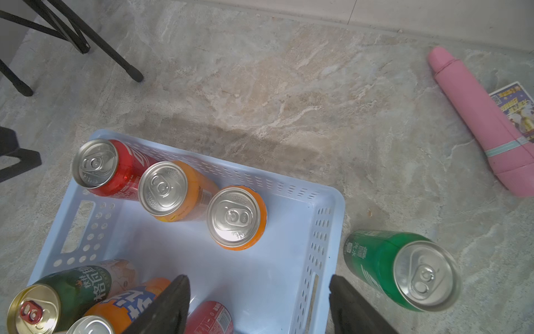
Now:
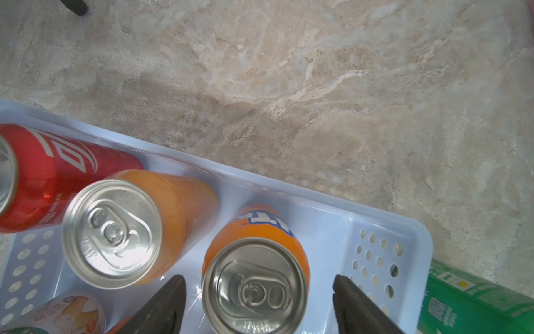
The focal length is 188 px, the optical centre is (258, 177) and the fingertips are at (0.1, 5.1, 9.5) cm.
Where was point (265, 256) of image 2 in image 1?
[239, 198]
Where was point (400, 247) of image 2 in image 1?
[329, 209]
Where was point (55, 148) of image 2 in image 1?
[132, 151]
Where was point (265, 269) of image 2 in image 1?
[239, 205]
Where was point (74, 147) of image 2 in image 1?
[139, 153]
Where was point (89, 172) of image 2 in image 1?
[145, 167]
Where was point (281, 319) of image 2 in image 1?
[246, 230]
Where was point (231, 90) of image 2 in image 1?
[231, 122]
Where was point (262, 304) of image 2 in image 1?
[237, 222]
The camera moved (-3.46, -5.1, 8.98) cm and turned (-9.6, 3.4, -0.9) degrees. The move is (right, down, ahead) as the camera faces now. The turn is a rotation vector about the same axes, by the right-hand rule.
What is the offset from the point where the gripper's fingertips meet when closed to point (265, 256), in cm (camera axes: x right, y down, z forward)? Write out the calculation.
In image 1: (239, 198)
Lens distortion: small
Corrected for the turn = (239, 198) rotated by (9.6, -3.4, 0.9) degrees = (228, 166)
Shift in y = 166 - 256 = -90 px
Pixels from centre = 166 - 177 = -11 px
Depth = (focal length * move down - pixels from centre * move ahead) / shift = (188 * (-5.1) - (-11) * 8.98) / (-90) = (-958.8 - (-98.78)) / (-90) = -860.02 / (-90) = 9.6 cm
Right of the camera ≈ 0.3 cm
Down from the camera ≈ 3.7 cm
From the fingertips = (right, down, depth) - fingertips = (0.3, 3.7, 9.6) - (0.1, 5.1, 9.5) = (0.2, -1.4, 0.1) cm
If I closed now, would that point be between the fingertips? maybe
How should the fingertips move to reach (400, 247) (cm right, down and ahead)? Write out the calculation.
In image 1: (329, 209)
Lens distortion: small
Corrected for the turn = (329, 209) rotated by (9.6, -3.4, 0.9) degrees = (315, 178)
Shift in x = 315 - 400 = -85 px
Pixels from centre = 315 - 258 = 57 px
Depth = (focal length * move right - pixels from centre * move ahead) / shift = (188 * (-3.46) - 57 * 8.98) / (-85) = (-650.48 - 511.86) / (-85) = -1162.34 / (-85) = 13.7 cm
Right of the camera ≈ 10.4 cm
Down from the camera ≈ 4.7 cm
From the fingertips = (right, down, depth) - fingertips = (10.4, 4.7, 13.7) - (0.1, 5.1, 9.5) = (10.3, -0.4, 4.2) cm
If I closed now, would that point be between the fingertips? no
